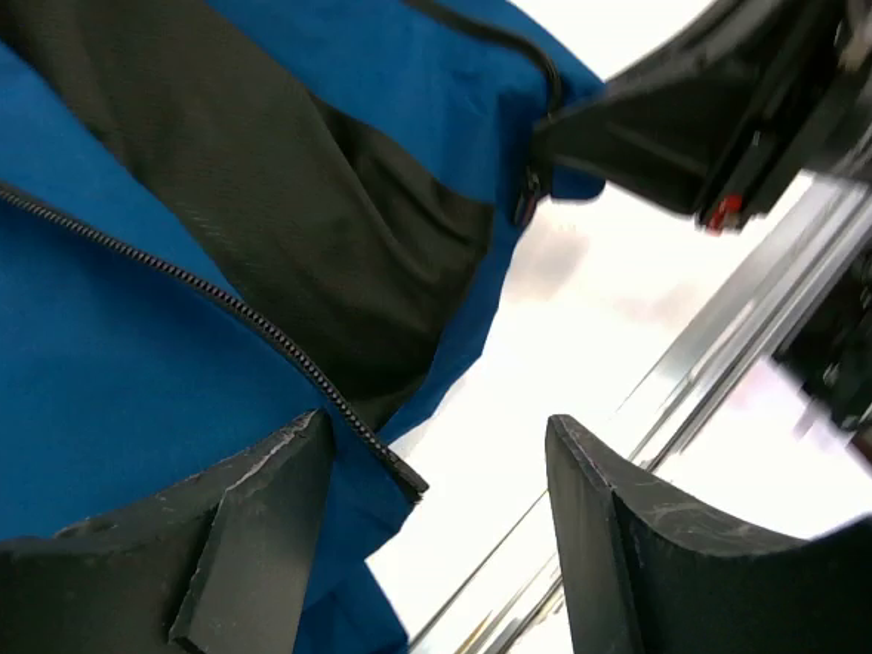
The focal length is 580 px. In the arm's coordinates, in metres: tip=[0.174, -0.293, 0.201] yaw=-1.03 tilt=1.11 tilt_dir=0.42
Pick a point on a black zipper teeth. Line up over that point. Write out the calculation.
Black zipper teeth: pixel (474, 28)
Where the gripper would land: (378, 459)
Error right in the image ≈ 0.026 m
Error up in the image ≈ 0.181 m
Image right, in the arm's axes = (cos(yaw), sin(yaw)) = (cos(-1.03), sin(-1.03)) = (0.515, -0.857)
Image up, in the arm's axes = (-sin(yaw), cos(yaw)) = (0.857, 0.515)
Move = error right × image right + error up × image up = 0.026 × (0.515, -0.857) + 0.181 × (0.857, 0.515) = (0.169, 0.071) m
Target = tip + move = (0.174, -0.293) + (0.169, 0.071) = (0.343, -0.222) m
Length of the move = √(0.169² + 0.071²) = 0.183 m
Lined up to begin with (within 0.02 m)? 0.183 ≥ 0.02, so no
